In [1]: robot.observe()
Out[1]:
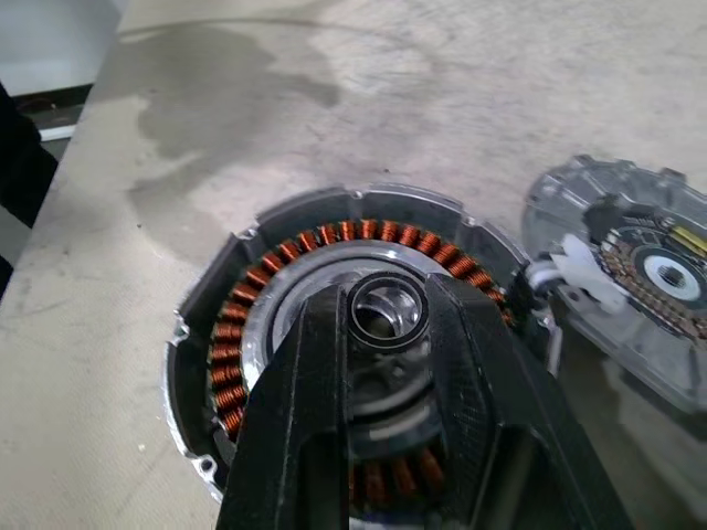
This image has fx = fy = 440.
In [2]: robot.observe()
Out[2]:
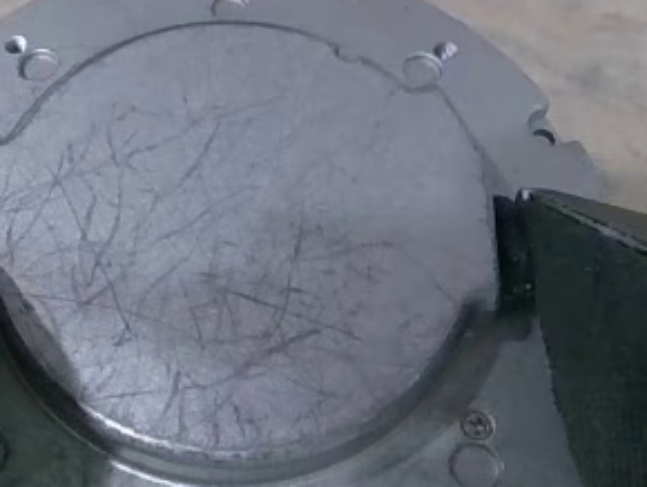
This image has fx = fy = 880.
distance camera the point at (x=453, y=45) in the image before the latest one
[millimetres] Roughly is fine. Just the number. 238
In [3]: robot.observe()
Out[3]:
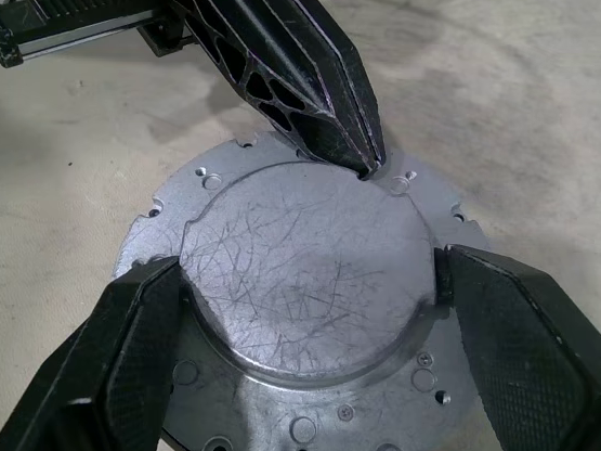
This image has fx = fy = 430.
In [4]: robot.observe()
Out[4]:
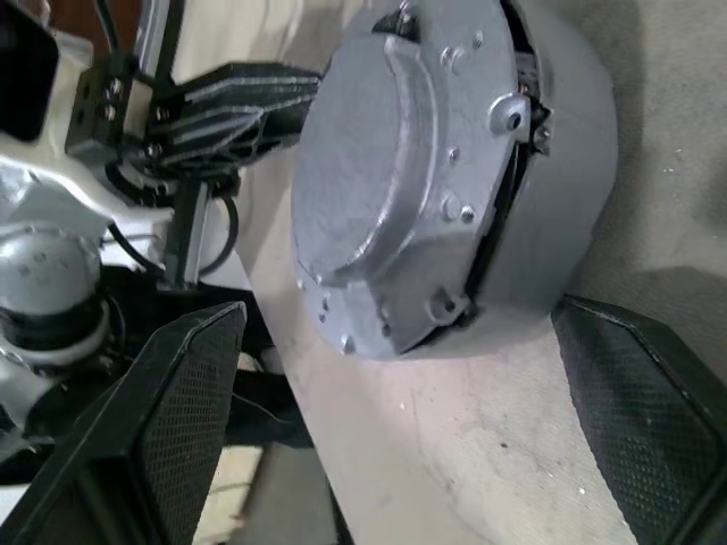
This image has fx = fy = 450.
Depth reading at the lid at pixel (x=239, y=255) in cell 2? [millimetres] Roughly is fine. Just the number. 94
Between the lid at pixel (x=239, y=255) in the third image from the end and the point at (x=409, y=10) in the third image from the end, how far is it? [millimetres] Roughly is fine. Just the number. 44
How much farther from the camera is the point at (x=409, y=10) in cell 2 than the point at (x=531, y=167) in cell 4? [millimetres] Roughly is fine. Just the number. 41
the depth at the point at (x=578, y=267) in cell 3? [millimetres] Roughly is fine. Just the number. 157
